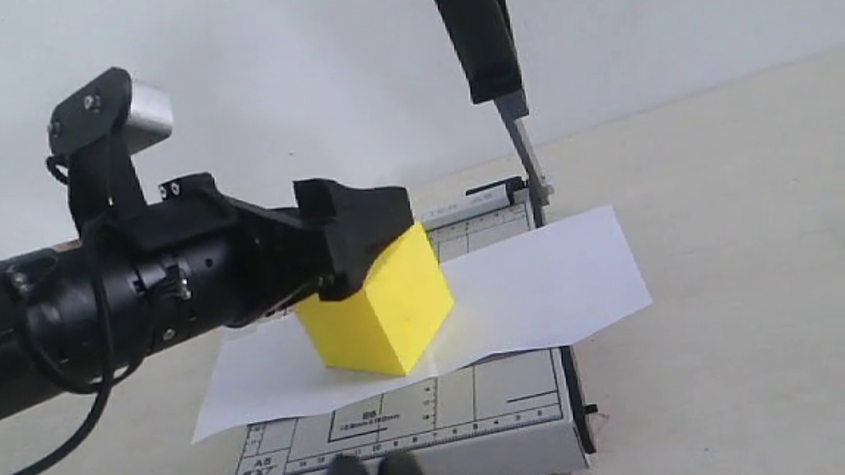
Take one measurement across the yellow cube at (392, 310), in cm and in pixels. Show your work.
True size ≈ 8.1 cm
Opposite edges: (324, 358), (442, 276)
Size in the image = sqrt((442 - 324)^2 + (358 - 276)^2) = 144 px
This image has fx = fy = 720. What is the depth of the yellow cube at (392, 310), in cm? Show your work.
Distance from the camera = focal length * true size / size in the image = 720 * 8.1 / 144 = 40.5 cm
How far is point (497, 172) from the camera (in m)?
0.61
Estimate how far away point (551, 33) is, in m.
0.56
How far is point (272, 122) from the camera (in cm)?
63.1
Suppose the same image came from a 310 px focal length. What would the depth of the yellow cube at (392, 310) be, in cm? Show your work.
Distance from the camera = focal length * true size / size in the image = 310 * 8.1 / 144 = 17.4 cm
